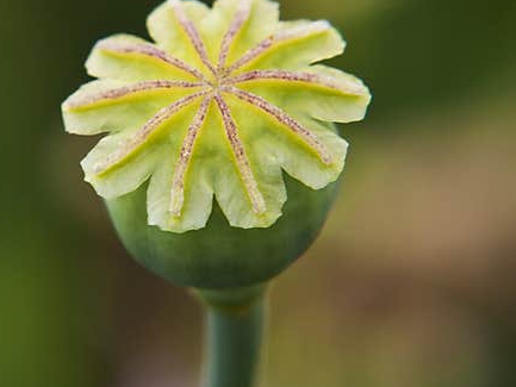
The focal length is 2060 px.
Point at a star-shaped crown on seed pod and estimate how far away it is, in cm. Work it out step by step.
Location: (215, 110)
Edge pixels: (69, 131), (365, 86)
Span in pixels = sqrt((365 - 69)^2 + (131 - 86)^2) = 299 px
True span: about 2.3 cm
Depth = focal length * true span / span in pixels = 2060 * 2.3 / 299 = 15.8 cm
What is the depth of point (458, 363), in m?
0.31
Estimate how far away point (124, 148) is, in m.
0.16
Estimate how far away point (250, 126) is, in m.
0.16
